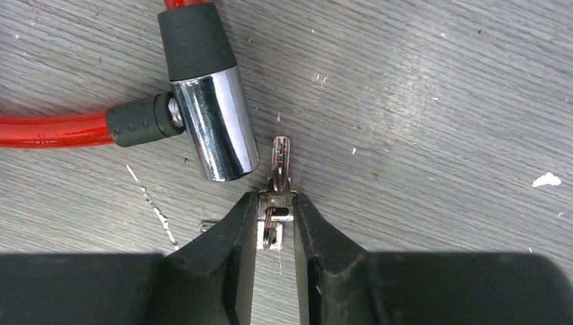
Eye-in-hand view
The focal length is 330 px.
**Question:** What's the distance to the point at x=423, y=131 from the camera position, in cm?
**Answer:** 13.3

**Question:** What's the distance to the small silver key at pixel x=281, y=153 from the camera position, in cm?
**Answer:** 13.9

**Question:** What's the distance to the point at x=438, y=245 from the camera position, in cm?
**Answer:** 15.7

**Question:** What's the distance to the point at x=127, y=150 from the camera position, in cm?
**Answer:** 14.4

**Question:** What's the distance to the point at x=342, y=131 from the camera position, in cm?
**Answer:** 13.5

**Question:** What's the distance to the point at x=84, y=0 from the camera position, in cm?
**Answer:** 11.8

